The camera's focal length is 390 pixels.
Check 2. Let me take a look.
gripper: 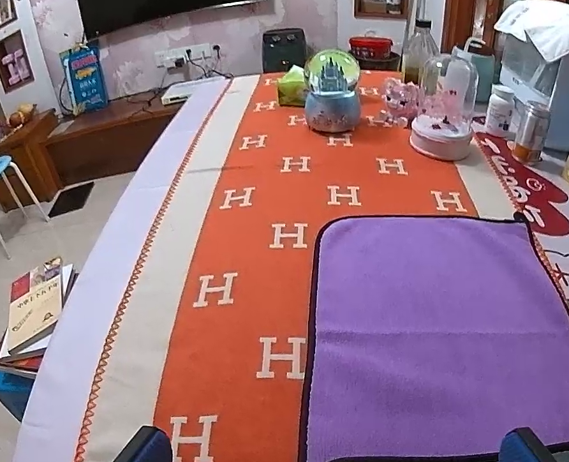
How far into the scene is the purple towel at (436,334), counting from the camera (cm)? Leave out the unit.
35.3
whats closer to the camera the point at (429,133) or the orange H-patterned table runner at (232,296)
orange H-patterned table runner at (232,296)
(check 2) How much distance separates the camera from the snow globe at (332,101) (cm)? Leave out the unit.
66.4
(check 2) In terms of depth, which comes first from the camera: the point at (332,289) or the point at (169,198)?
point at (332,289)
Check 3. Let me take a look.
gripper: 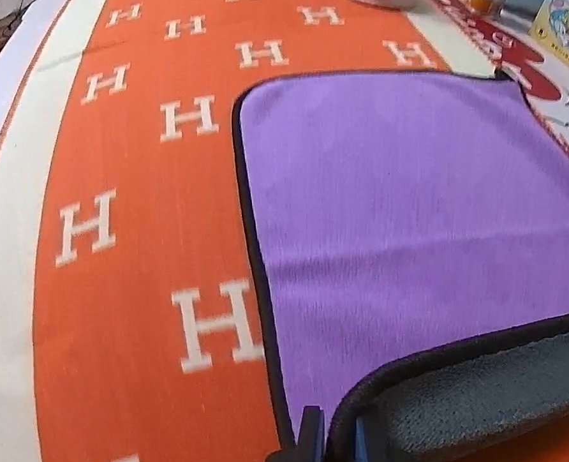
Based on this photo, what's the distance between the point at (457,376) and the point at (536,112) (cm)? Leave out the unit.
34.9
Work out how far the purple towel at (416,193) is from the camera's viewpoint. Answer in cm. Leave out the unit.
25.3
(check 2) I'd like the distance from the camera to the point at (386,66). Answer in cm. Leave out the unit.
179.3
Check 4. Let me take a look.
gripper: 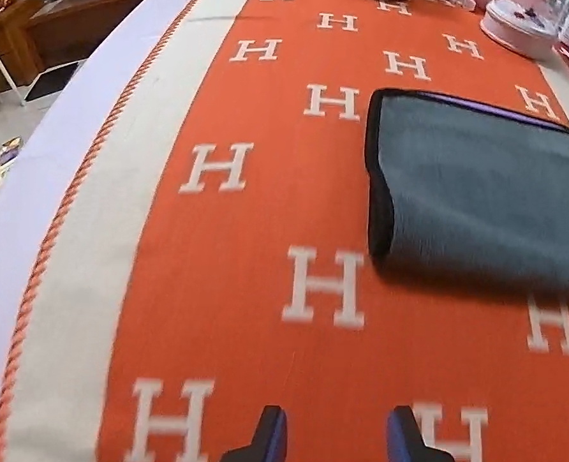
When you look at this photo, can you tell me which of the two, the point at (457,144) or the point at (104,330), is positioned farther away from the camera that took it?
point at (457,144)
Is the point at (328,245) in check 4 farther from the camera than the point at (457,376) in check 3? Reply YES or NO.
YES
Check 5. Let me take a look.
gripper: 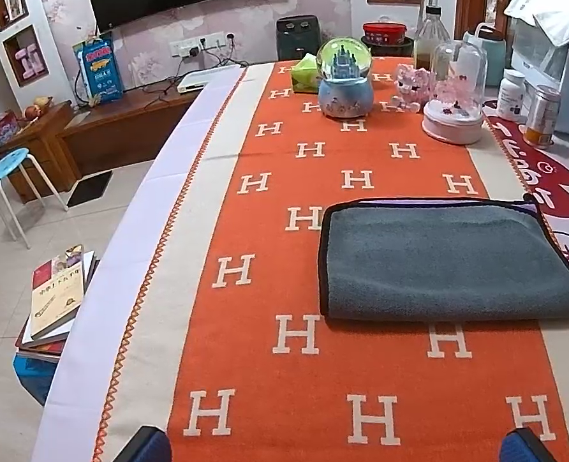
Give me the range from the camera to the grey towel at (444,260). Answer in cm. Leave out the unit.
41.2
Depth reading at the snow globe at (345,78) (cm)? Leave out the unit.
67.2
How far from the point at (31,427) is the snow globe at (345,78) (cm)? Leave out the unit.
148.2
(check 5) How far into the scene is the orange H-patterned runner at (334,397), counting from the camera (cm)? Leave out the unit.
32.1
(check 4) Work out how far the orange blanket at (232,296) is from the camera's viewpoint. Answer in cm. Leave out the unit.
21.8
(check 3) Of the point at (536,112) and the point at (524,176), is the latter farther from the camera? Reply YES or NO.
NO
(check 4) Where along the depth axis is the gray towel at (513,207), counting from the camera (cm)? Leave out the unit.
24.2
